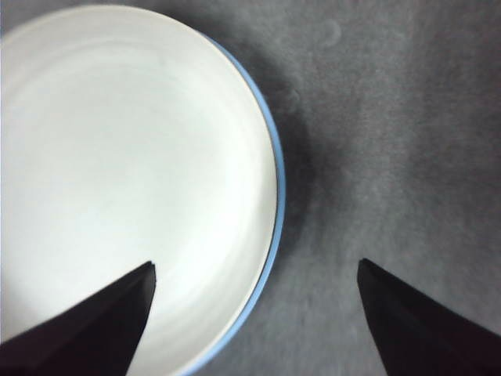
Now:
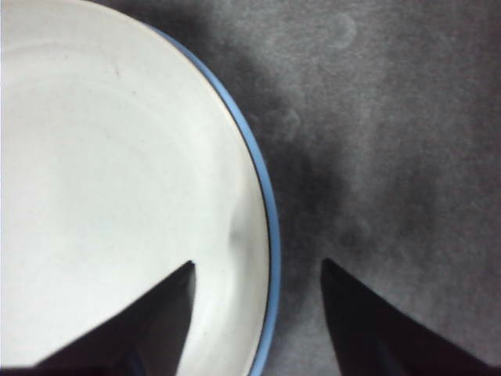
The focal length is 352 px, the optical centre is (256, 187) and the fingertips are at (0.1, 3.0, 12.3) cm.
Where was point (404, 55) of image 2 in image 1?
[375, 50]
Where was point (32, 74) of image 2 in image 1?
[97, 63]
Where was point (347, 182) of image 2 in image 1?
[334, 143]
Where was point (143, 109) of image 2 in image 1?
[183, 90]
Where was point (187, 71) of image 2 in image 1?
[222, 64]
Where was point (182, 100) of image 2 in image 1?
[216, 86]
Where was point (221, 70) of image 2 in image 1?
[241, 61]
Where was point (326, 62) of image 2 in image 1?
[318, 55]
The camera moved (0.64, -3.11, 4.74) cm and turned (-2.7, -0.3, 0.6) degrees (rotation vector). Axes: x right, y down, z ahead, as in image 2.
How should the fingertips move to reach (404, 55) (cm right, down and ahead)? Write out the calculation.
Match in image 1: (375, 50)
Lens distortion: small
Without the rotation = (375, 50) rotated by (2.7, 0.3, -0.6) degrees = (378, 29)
Parallax in x = 378 − 404 = -26 px
Pixels from centre = 378 − 256 = 122 px
Depth = (focal length × move right − pixels from centre × move ahead) ÷ parallax = (352 × 0.64 − 122 × 4.74) ÷ (-26) = (225.28 − 578.28) ÷ (-26) = -353 ÷ (-26) = 13.6 cm
Right of the camera = (x − centre x) × depth ÷ focal length = (404 − 256) × 13.6 ÷ 352 = 5.7 cm
Down from the camera = (y − centre y) × depth ÷ focal length = (55 − 187) × 13.6 ÷ 352 = -5.1 cm
From the fingertips = (right, down, depth) − fingertips = (5.7, -5.1, 13.6) − (0.1, 3.0, 12.3) = (5.6, -8.1, 1.3) cm
If I closed now, would that point be between the fingertips? no
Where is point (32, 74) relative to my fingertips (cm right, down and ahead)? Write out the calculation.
Match in image 1: (97, 63)
Lens distortion: small
Without the rotation = (97, 63) rotated by (2.7, 0.3, -0.6) degrees = (95, 46)
Parallax in x = 95 − 32 = 63 px
Pixels from centre = 95 − 256 = -161 px
Depth = (focal length × move right − pixels from centre × move ahead) ÷ parallax = (352 × 0.64 − (-161) × 4.74) ÷ 63 = (225.28 − (-763.14)) ÷ 63 = 988.42 ÷ 63 = 15.7 cm
Right of the camera = (x − centre x) × depth ÷ focal length = (32 − 256) × 15.7 ÷ 352 = -10.0 cm
Down from the camera = (y − centre y) × depth ÷ focal length = (74 − 187) × 15.7 ÷ 352 = -5.0 cm
From the fingertips = (right, down, depth) − fingertips = (-10.0, -5.0, 15.7) − (0.1, 3.0, 12.3) = (-10.1, -8.0, 3.4) cm
If I closed now, would that point be between the fingertips? no
